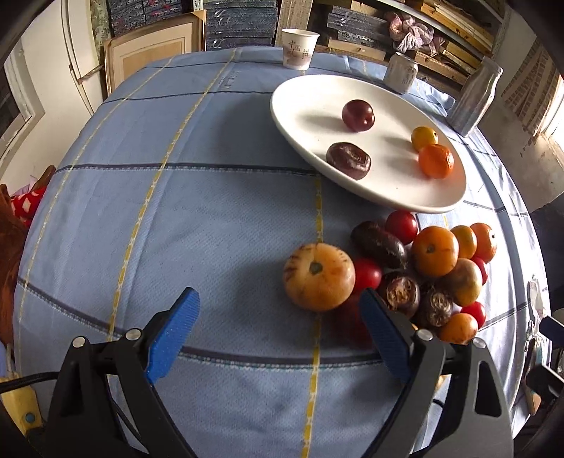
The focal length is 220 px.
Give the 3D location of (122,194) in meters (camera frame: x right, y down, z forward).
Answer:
(-0.157, -0.038, 0.175)

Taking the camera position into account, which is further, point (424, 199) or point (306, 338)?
point (424, 199)

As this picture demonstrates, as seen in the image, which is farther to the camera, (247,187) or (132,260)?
(247,187)

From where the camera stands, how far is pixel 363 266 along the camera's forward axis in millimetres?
138

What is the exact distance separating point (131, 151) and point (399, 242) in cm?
28.5

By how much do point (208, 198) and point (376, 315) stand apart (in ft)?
0.512

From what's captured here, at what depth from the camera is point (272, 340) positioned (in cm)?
13.4

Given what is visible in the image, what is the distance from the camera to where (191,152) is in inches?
8.10

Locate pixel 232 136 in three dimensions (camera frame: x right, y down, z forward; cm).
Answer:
(-5.2, -10.6, 22.0)

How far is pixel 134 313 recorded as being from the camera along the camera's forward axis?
130mm

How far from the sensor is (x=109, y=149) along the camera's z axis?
7.89 inches

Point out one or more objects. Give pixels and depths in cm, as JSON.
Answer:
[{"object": "tangerine", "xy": [435, 160], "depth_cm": 18.2}, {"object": "streaked yellow-orange fruit", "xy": [319, 278], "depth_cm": 12.5}, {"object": "dark red plum", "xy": [357, 115], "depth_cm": 20.7}, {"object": "dark brown round fruit", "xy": [348, 160], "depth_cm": 17.2}, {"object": "white plate", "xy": [317, 105], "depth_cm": 24.9}, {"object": "small yellow fruit", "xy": [424, 137], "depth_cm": 20.6}]

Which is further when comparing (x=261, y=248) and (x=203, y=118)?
(x=203, y=118)

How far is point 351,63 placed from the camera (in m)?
0.386

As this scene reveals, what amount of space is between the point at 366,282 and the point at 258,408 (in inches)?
4.50

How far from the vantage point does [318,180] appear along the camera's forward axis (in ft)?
0.652

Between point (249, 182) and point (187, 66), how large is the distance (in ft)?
1.265

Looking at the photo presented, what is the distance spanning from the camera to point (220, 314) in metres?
0.139
